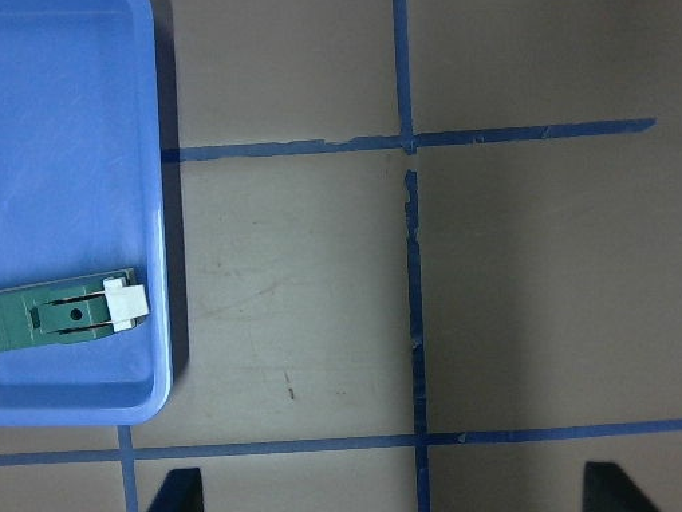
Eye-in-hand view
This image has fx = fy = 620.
The estimated depth of pixel (133,249) from the camera is 0.483 meters.
The real-world distance between pixel (73,211) and pixel (303,227) is approximately 0.178 meters.
Pixel (40,237) has a depth from the camera of 0.483 meters.
The distance from the camera to pixel (55,204) comes out to 0.479 meters.
Seen from the camera, pixel (617,316) lies at a depth of 0.486 meters.
The actual distance between pixel (133,249) and pixel (55,204) is close to 0.068 meters.
The camera depth at pixel (303,227) is 0.480 meters.
